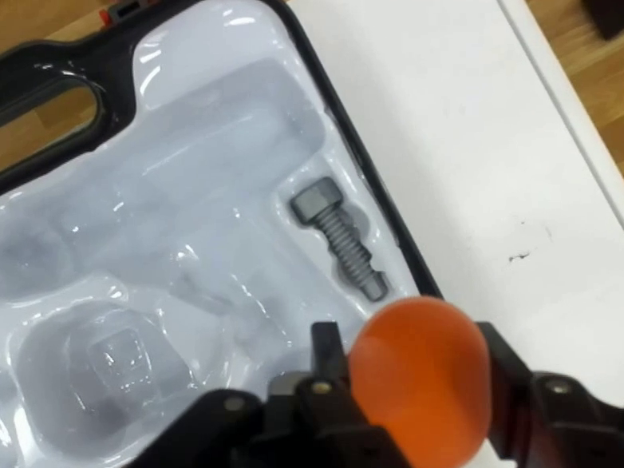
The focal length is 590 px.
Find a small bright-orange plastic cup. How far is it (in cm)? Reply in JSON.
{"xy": [418, 354], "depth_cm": 15.5}
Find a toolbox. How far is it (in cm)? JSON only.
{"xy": [17, 324], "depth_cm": 24.0}
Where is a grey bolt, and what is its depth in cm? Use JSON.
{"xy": [316, 204], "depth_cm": 23.5}
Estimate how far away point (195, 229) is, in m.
0.272
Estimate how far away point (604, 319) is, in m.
0.291
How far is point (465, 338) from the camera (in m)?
0.155
